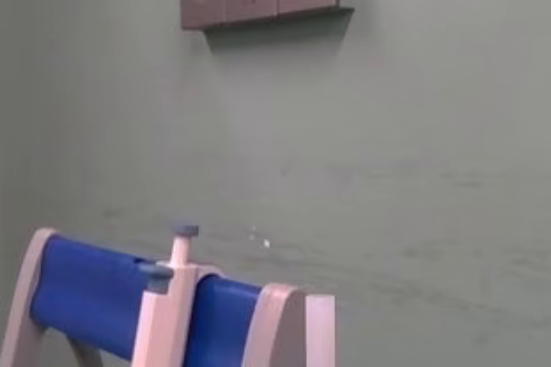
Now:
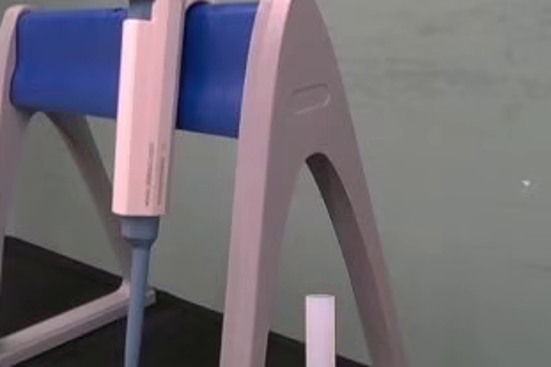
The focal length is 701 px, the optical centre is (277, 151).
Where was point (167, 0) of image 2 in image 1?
[182, 278]
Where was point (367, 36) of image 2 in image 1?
[356, 249]
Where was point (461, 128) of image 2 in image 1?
[438, 346]
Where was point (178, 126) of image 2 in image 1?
out of view
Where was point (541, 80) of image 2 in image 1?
[511, 312]
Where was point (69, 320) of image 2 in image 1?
out of view
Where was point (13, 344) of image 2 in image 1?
out of view
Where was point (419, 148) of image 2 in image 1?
[399, 359]
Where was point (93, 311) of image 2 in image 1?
out of view
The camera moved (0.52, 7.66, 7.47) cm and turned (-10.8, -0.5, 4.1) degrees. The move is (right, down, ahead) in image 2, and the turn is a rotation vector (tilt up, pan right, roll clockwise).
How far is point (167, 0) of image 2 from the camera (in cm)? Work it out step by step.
In image 1: (182, 278)
Lens distortion: small
With the camera's turn undone = (182, 278) rotated by (10.8, 0.5, -4.1) degrees = (194, 151)
Shift in y = 151 - 0 = 151 px
Pixels from centre = 151 - 151 = 0 px
Depth = (focal length × move down - pixels from centre × move ahead) / shift = (701 × 7.66 - 0 × 7.47) / 151 = (5369.66 - 0) / 151 = 5369.66 / 151 = 35.6 cm
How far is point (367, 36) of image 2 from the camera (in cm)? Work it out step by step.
In image 1: (356, 249)
Lens distortion: small
With the camera's turn undone = (356, 249) rotated by (10.8, 0.5, -4.1) degrees = (364, 110)
Shift in y = 110 - 36 = 74 px
Pixels from centre = 110 - 151 = -41 px
Depth = (focal length × move down - pixels from centre × move ahead) / shift = (701 × 7.66 - (-41) × 7.47) / 74 = (5369.66 - (-306.27)) / 74 = 5675.93 / 74 = 76.7 cm
